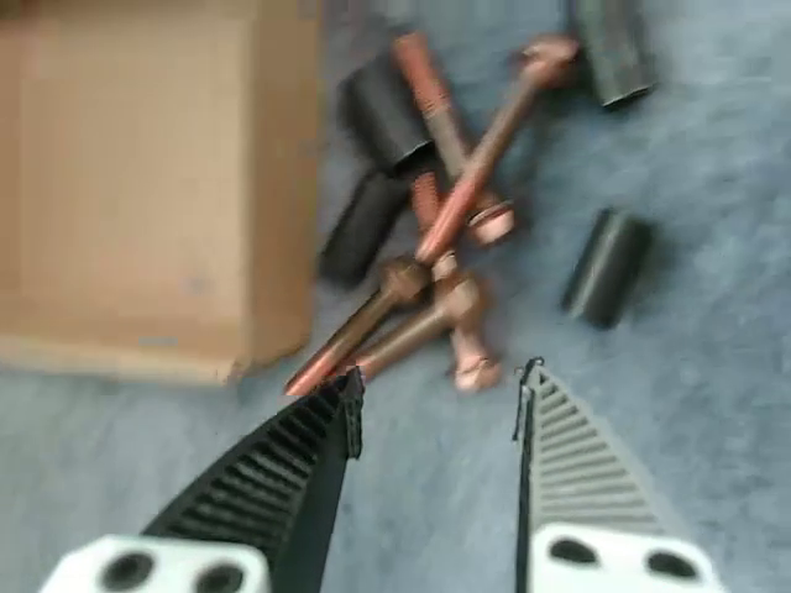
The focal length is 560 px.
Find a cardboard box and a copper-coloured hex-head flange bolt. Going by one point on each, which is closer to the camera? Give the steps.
Cardboard box: pixel (161, 120), depth ≈ 23.1 cm
Copper-coloured hex-head flange bolt: pixel (550, 54), depth ≈ 16.7 cm
Comparison: 16.7 < 23.1
Answer: copper-coloured hex-head flange bolt
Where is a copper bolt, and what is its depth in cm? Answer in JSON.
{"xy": [490, 222], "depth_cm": 18.0}
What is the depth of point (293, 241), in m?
0.196
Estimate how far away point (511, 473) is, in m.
0.203
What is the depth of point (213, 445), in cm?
24.7
